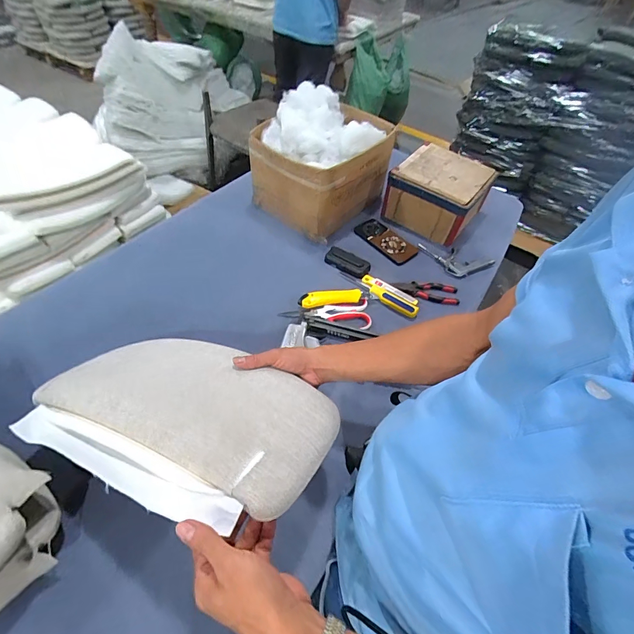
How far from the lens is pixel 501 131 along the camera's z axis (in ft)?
5.856

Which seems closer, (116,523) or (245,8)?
(116,523)

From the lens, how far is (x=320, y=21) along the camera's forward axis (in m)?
1.731

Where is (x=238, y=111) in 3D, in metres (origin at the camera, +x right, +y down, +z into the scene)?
(-0.428, -1.126, 1.957)

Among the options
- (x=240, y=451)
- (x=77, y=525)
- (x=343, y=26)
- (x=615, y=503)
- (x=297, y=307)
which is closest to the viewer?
(x=615, y=503)

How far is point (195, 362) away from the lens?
0.547 meters

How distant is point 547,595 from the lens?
15.6cm

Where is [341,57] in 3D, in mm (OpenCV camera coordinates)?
(127, -1362, 1875)

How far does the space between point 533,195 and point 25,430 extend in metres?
2.202

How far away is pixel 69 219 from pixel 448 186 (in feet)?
3.883

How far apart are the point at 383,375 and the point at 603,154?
78.82 inches

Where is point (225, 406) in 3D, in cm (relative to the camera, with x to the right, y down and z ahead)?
(-11.5, 11.3, 44.9)

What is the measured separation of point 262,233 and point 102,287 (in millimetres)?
397

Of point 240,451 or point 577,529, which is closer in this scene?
point 577,529

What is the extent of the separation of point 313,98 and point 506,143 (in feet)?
4.696

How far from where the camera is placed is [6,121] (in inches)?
54.19

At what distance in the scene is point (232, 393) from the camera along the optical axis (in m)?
0.475

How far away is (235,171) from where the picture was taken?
100.31 inches

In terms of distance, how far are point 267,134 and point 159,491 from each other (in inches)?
29.35

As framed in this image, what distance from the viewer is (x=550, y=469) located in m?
0.185

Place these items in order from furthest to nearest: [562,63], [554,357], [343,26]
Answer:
[343,26], [562,63], [554,357]

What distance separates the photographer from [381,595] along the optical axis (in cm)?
34.1

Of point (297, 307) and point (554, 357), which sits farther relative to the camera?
point (297, 307)
